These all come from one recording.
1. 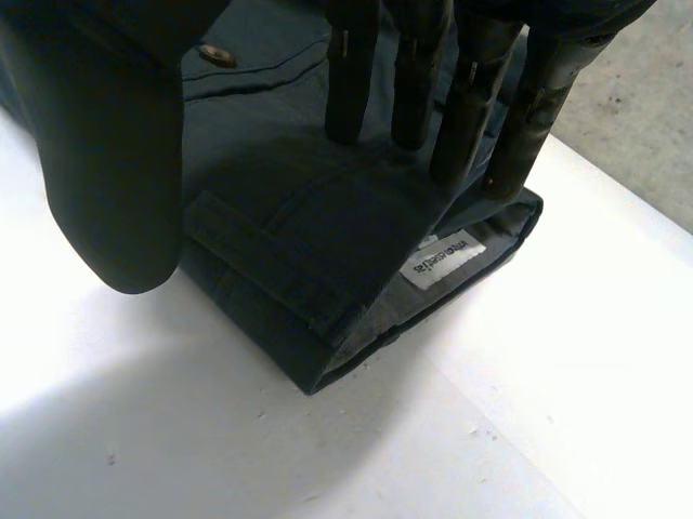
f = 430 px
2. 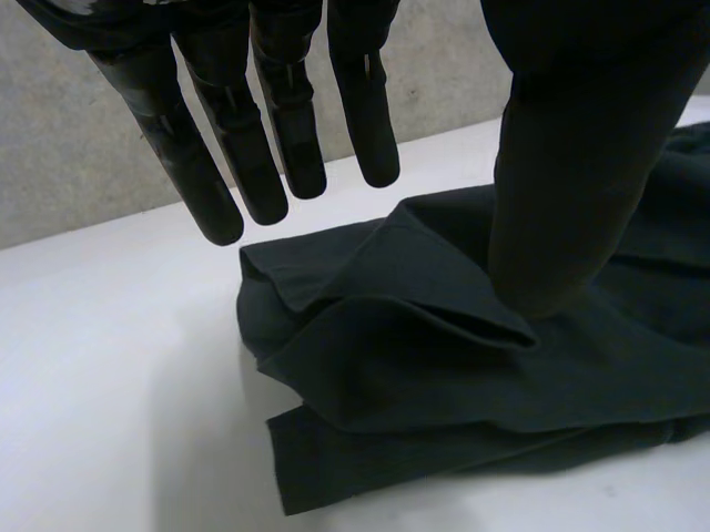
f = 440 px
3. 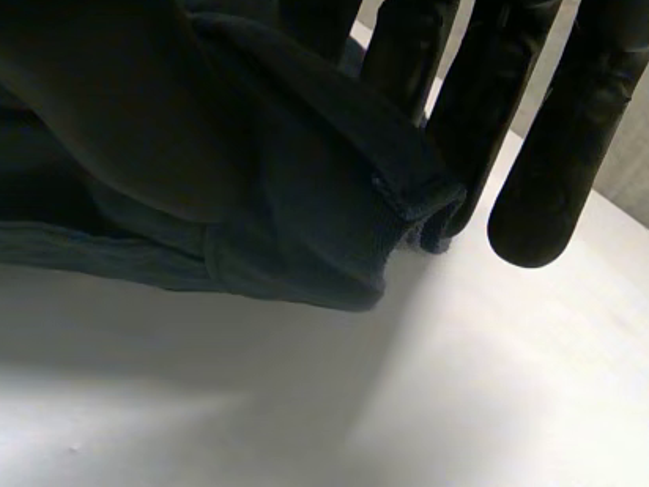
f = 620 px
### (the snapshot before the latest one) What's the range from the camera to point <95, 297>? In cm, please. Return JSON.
{"value_cm": 40}

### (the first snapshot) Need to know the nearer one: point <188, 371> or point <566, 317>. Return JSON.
{"value": "point <188, 371>"}

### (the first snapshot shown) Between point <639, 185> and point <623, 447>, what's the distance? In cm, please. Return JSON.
{"value_cm": 50}

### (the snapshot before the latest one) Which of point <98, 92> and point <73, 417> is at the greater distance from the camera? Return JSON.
{"value": "point <98, 92>"}

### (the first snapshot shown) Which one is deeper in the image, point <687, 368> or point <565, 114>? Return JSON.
{"value": "point <565, 114>"}

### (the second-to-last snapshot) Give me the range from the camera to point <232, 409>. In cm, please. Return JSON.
{"value_cm": 25}

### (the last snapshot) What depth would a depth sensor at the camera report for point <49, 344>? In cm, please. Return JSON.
{"value_cm": 19}

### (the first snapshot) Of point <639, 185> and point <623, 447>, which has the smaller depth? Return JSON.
{"value": "point <623, 447>"}

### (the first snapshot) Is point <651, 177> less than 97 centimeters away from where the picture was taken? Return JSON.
{"value": true}

